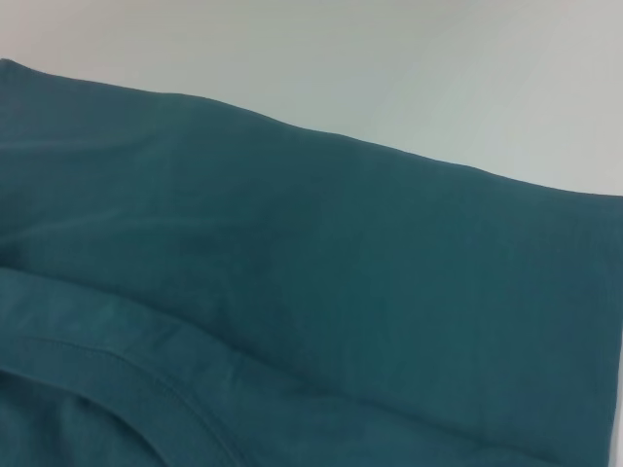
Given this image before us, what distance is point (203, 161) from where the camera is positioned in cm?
43.5

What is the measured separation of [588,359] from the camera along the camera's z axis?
1.023ft

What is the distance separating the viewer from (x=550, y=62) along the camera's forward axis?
49.5cm

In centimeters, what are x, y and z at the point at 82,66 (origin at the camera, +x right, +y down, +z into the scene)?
(-21.4, -15.3, 54.0)

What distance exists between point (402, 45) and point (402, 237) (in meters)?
0.229

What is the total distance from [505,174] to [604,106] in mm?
113

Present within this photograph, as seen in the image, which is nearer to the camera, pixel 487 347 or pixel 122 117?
pixel 487 347

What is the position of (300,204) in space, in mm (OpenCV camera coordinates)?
(-12, -21, 399)

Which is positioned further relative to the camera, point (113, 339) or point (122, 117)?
point (122, 117)

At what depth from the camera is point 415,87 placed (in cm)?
48.3

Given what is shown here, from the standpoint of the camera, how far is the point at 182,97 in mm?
491

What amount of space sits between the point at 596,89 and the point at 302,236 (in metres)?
0.271

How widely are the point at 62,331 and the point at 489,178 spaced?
28.8 cm

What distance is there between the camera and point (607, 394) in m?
0.298

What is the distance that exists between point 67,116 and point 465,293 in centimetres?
34.6

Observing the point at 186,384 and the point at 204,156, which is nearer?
the point at 186,384

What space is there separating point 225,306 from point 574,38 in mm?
388

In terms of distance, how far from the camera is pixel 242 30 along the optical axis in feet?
1.827

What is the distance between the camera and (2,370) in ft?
1.067

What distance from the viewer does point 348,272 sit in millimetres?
358

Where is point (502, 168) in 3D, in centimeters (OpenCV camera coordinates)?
(12.9, -4.6, 41.3)
